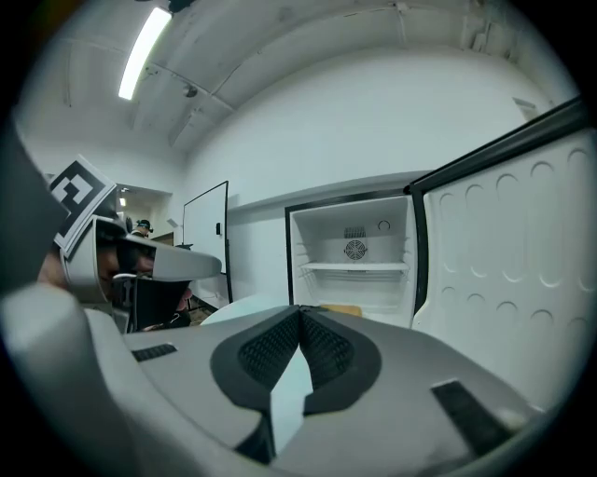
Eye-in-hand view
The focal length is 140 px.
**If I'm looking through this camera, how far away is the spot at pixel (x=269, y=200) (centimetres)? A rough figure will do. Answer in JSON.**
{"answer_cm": 122}

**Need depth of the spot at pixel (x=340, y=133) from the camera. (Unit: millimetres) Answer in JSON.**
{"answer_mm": 856}

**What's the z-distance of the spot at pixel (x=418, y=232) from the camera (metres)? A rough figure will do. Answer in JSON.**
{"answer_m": 0.27}

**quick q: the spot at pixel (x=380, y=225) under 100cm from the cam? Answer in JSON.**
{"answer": true}

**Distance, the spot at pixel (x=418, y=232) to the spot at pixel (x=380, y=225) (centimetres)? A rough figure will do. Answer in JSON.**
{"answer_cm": 26}

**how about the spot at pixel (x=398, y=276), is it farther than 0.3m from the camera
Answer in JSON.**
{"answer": true}

